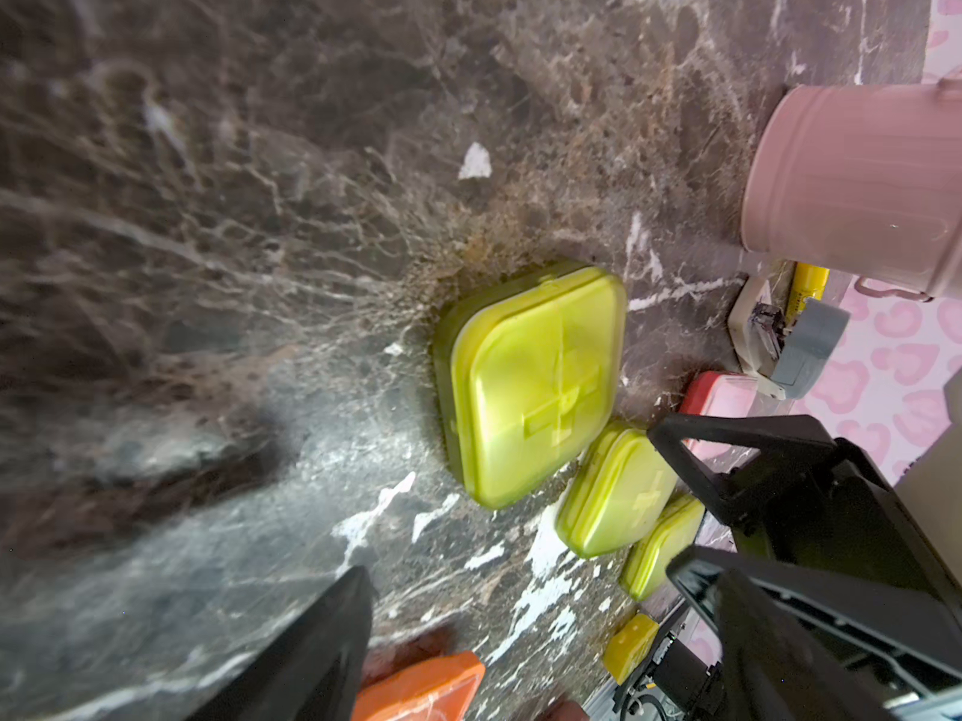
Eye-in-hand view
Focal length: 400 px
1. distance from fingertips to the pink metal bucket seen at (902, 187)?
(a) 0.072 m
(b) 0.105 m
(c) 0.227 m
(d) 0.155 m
(c)
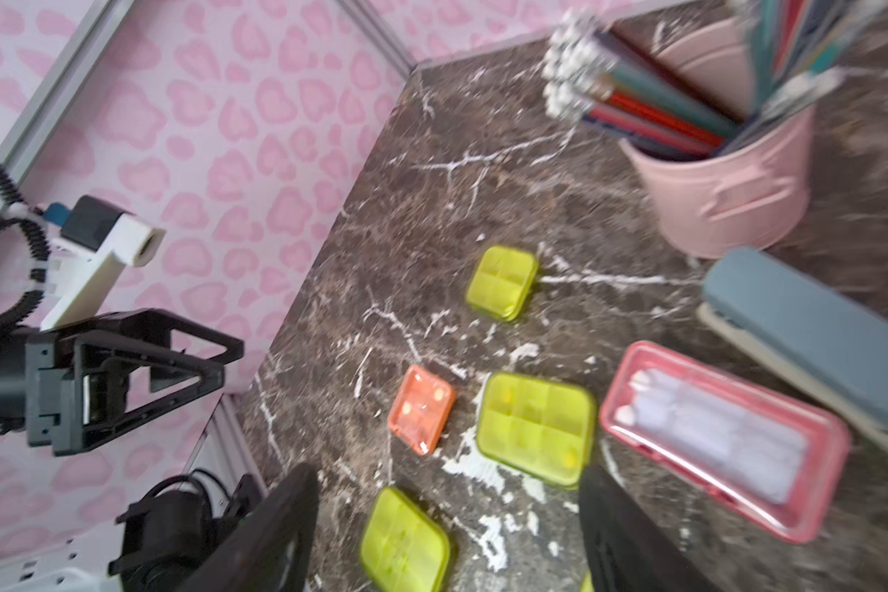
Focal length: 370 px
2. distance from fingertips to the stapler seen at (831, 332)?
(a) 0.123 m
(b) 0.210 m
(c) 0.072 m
(b)
